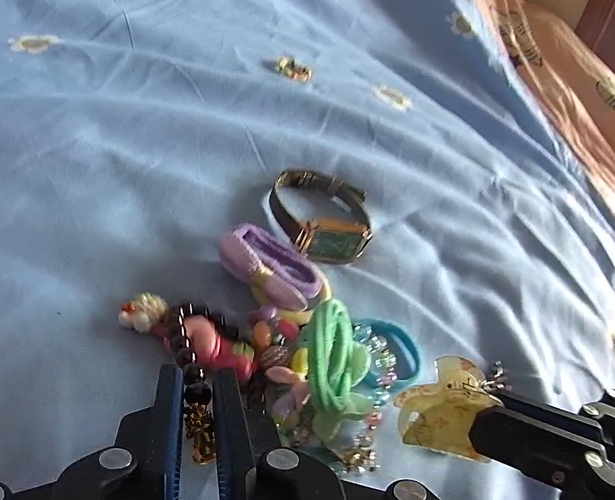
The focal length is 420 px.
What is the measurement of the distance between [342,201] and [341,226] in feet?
0.14

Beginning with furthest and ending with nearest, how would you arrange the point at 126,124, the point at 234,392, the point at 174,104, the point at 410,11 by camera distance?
the point at 410,11 → the point at 174,104 → the point at 126,124 → the point at 234,392

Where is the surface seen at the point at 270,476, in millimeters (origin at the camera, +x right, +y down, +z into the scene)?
(-5, 45, 73)

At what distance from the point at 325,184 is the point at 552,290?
0.19 meters

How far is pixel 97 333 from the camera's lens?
14.9cm

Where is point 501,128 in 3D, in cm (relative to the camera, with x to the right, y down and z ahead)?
(28.0, -16.6, 52.0)

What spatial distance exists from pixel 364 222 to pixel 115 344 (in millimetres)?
151

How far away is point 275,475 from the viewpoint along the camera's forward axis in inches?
2.88

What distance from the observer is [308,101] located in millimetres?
302

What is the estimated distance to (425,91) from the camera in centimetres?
50.7

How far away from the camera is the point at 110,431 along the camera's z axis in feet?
0.41

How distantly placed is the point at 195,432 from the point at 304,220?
0.405 feet

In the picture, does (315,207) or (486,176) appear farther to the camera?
(486,176)

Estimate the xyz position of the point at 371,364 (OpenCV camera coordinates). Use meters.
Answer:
(0.030, 0.049, 0.178)

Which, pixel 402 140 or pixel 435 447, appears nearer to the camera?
pixel 435 447

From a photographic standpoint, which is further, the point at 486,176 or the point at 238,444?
the point at 486,176

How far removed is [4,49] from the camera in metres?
0.24

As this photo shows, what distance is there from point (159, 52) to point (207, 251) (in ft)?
0.68

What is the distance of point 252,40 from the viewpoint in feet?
1.24

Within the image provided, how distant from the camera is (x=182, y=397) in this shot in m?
0.10

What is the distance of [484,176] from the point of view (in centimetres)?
34.0

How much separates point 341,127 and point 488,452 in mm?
238

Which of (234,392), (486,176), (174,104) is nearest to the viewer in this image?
(234,392)
